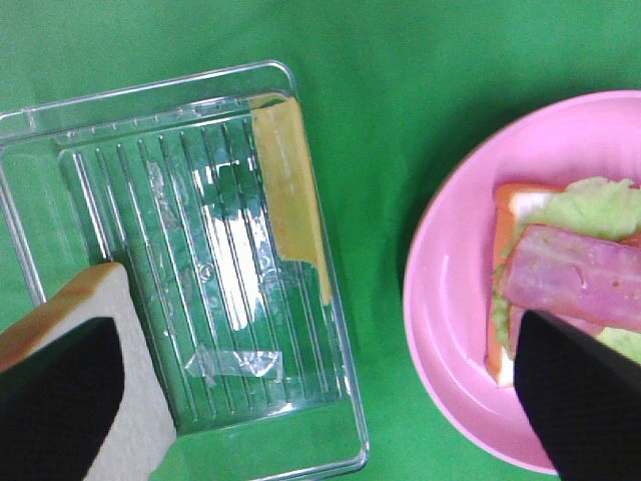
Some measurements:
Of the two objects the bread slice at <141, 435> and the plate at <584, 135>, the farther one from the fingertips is the plate.
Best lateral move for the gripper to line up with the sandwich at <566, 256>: right.
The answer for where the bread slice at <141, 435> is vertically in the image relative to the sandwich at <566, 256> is down.
